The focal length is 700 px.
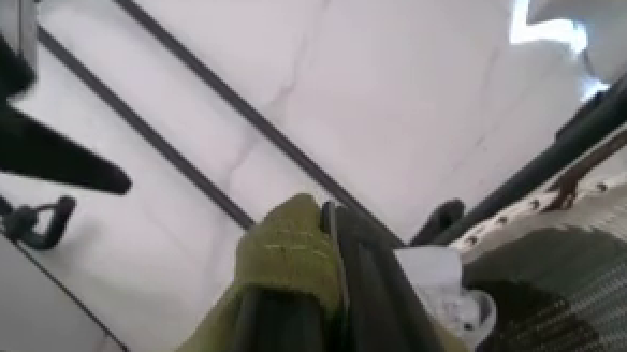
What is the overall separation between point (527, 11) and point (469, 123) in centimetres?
28.6

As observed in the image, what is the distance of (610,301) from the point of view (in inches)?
34.49

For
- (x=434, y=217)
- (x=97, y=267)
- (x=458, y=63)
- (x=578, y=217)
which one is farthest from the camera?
(x=458, y=63)

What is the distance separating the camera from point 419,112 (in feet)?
3.93

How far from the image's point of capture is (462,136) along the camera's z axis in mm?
1203

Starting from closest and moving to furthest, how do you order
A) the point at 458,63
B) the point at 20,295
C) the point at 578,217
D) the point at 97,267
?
1. the point at 20,295
2. the point at 578,217
3. the point at 97,267
4. the point at 458,63

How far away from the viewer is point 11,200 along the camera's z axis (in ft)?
3.04

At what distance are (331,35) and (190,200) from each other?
15.98 inches

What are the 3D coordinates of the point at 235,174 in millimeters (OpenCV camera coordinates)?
(-119, -1, 1042)

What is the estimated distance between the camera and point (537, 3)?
133.3 cm

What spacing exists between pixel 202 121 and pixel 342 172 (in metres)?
0.23

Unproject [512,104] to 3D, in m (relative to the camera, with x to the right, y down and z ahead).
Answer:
(0.342, -0.122, 1.264)

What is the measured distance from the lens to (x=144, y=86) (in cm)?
106.5

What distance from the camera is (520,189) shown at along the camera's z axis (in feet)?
2.27

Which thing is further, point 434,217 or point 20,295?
point 434,217

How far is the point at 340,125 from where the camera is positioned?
1143mm

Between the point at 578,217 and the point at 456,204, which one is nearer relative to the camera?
the point at 578,217

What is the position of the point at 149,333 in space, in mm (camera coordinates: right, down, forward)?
(-219, 209, 898)

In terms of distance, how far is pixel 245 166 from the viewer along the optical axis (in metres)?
1.05

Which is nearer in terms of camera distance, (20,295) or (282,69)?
(20,295)

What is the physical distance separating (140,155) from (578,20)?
32.76 inches

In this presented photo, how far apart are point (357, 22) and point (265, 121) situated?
0.28 meters

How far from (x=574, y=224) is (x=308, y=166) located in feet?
1.39
